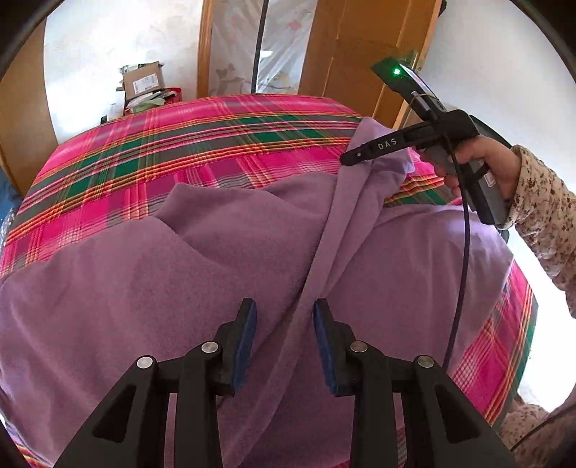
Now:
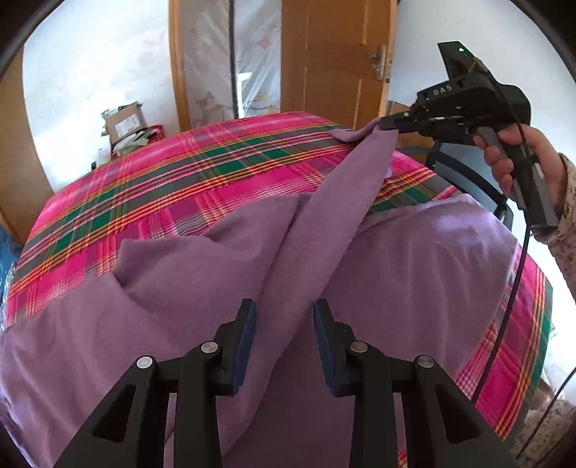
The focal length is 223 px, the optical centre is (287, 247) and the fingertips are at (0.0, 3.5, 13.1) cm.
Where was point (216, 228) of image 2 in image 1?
[274, 188]
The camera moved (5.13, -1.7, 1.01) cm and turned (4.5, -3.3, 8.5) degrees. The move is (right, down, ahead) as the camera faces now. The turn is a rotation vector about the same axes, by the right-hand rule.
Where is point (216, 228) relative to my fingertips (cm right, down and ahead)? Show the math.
Match in image 1: (274, 188)
Lens distortion: small
Corrected for the turn = (274, 188) rotated by (-4.5, 3.3, -8.5) degrees = (280, 208)
Shift in x = 280 − 216 = 64 px
Pixels from centre = 280 − 287 = -7 px
Depth = (focal length × move right − pixels from centre × move ahead) ÷ shift = (223 × 5.13 − (-7) × 1.01) ÷ 64 = (1143.99 − (-7.07)) ÷ 64 = 1151.06 ÷ 64 = 18.0 cm
Right of the camera ≈ -5.9 cm
Down from the camera ≈ -1.6 cm
Offset = (right, down, depth) − fingertips = (-5.9, -1.6, 18.0) − (0.0, 3.5, 13.1) = (-5.9, -5.1, 4.9) cm
Between the fingers? no
